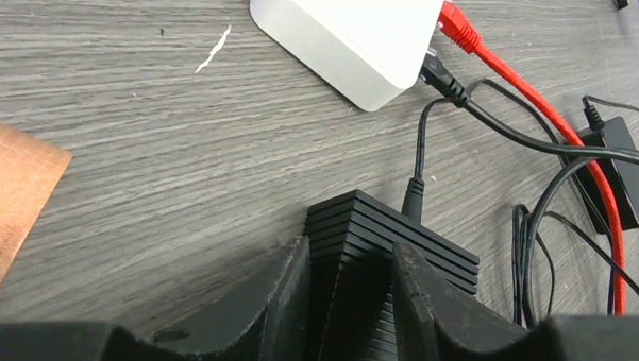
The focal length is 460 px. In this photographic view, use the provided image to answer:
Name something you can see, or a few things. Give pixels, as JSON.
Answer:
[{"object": "black power brick", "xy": [622, 166]}, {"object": "red cable", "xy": [566, 130]}]

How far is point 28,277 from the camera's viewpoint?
11.5 cm

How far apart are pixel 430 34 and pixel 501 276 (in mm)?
124

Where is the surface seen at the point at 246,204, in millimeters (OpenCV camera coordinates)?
(-24, 8, 155)

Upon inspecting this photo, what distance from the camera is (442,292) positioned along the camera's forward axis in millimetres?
95

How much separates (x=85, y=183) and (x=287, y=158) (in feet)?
0.219

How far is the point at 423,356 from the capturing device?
73 mm

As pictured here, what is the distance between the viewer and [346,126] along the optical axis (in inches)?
7.60

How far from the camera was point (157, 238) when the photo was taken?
0.445 ft

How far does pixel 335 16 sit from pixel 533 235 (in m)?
0.148

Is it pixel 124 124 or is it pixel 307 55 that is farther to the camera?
pixel 307 55

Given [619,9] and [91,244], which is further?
[619,9]

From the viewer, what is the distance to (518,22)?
0.327m

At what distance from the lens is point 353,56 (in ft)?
0.567

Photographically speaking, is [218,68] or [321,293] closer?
[321,293]

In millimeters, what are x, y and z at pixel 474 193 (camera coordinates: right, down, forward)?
(81, 7, 233)

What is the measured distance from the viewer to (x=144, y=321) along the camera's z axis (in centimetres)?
12.7

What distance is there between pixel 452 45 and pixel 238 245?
183mm
